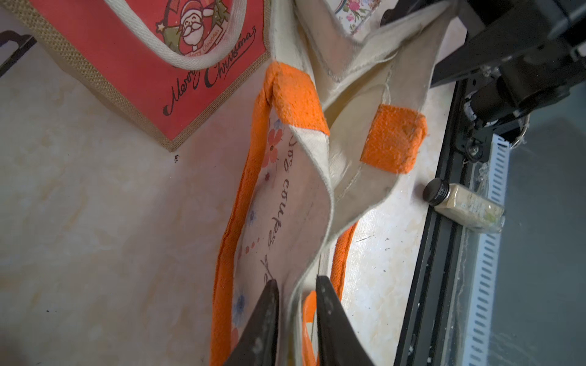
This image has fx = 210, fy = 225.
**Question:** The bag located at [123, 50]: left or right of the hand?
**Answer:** left

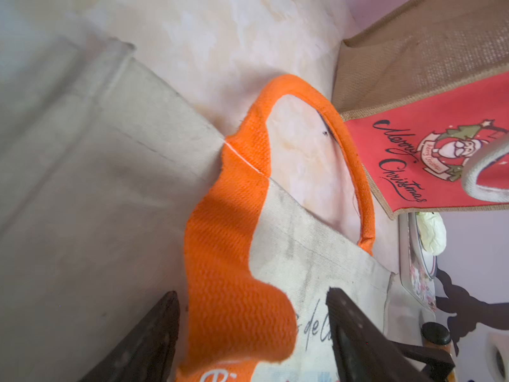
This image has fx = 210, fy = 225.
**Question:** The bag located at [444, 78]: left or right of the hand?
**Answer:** right

